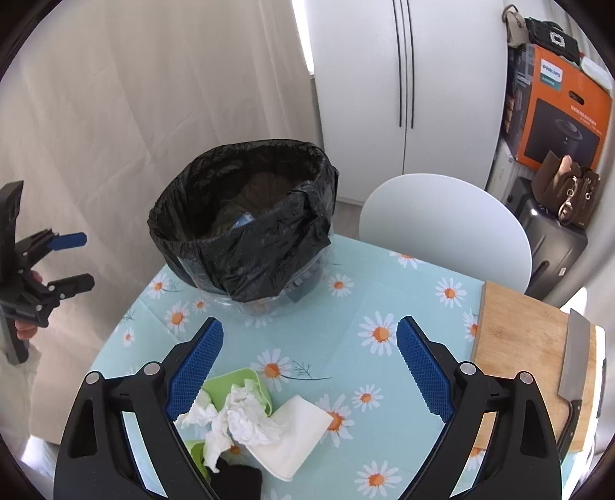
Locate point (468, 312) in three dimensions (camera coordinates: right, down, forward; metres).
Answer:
(0.247, 0.086, 0.294)

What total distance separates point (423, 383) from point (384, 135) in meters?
1.316

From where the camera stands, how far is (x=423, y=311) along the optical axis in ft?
1.026

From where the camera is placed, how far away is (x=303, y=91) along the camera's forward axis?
3.323 ft

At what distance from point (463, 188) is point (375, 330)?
1.083 ft

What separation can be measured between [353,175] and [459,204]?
112.1cm

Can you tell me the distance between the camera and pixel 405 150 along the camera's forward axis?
1.126m

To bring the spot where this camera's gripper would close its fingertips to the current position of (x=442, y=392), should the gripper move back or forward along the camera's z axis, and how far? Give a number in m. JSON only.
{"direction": "back", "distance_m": 0.068}

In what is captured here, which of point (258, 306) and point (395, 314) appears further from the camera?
point (258, 306)

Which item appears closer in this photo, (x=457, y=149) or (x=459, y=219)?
(x=459, y=219)

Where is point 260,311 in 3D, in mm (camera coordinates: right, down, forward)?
(-73, 87, 358)

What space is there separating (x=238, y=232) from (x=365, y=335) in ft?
0.726

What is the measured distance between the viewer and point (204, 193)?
0.367m

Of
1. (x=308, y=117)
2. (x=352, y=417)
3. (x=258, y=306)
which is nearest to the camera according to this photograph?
(x=352, y=417)

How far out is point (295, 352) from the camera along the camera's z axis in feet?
1.007

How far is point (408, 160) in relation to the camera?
1.156 metres

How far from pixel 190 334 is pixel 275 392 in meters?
0.176

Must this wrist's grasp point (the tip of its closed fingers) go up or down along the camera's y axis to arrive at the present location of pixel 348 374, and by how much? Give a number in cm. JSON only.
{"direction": "down", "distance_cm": 11.6}

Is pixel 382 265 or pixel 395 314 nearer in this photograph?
pixel 395 314

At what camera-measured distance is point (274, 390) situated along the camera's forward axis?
0.898ft

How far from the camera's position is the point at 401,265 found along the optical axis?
0.371 metres

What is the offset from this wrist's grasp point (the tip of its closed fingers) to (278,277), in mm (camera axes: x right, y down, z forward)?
(-29, -15, 103)

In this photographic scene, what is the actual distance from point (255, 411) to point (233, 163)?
14.57 inches

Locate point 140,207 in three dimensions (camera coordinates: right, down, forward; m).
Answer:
(-0.469, -0.135, 0.539)

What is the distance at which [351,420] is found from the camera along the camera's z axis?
0.772 ft

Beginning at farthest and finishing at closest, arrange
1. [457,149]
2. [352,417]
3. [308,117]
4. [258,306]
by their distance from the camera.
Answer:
[308,117] → [457,149] → [258,306] → [352,417]

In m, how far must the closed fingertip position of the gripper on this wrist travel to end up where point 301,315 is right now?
0.221
